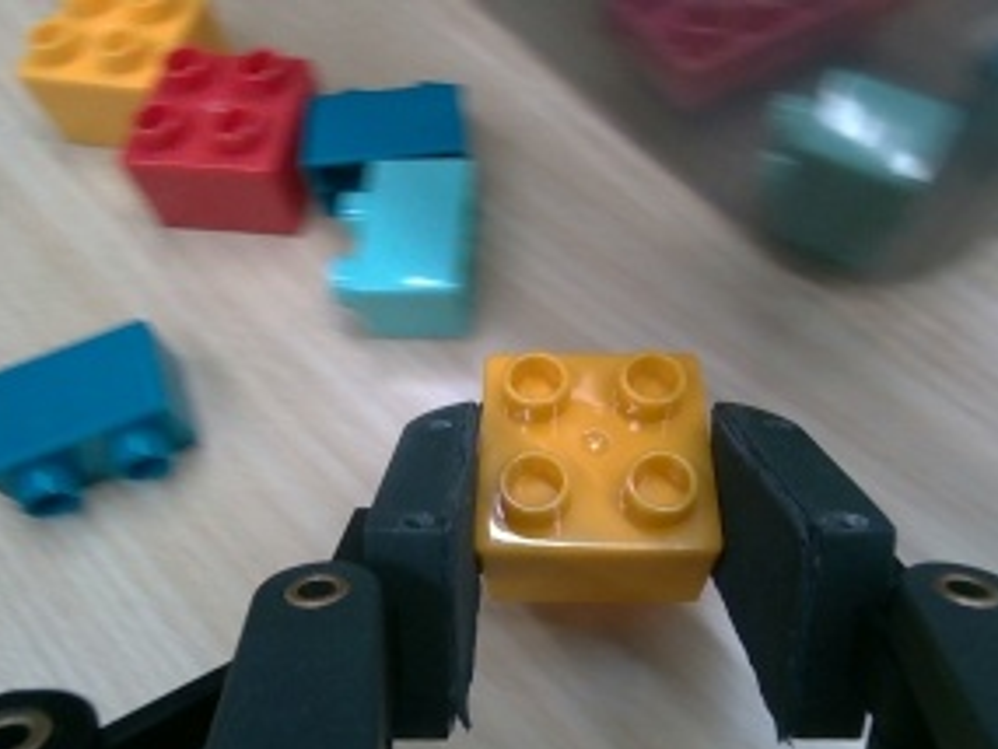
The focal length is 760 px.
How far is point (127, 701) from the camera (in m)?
0.118
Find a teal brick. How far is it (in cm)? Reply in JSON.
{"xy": [75, 421], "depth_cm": 12.3}
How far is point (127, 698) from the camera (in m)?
0.118
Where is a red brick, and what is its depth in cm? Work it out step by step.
Pixel: (215, 134)
Edges: (211, 230), (222, 55)
Size in the image = sqrt((222 - 211)^2 + (230 - 55)^2) = 175 px
Actual size ≈ 3.5 cm
Depth = focal length * actual size / size in the image = 760 * 3.5 / 175 = 15.2 cm
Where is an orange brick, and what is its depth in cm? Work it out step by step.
Pixel: (593, 477)
Edges: (598, 355), (598, 603)
Size in the image = 603 - 355 = 248 px
Actual size ≈ 3.1 cm
Depth = focal length * actual size / size in the image = 760 * 3.1 / 248 = 9.5 cm
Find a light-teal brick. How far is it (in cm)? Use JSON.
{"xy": [407, 246], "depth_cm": 13.6}
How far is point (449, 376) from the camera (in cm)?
14.1
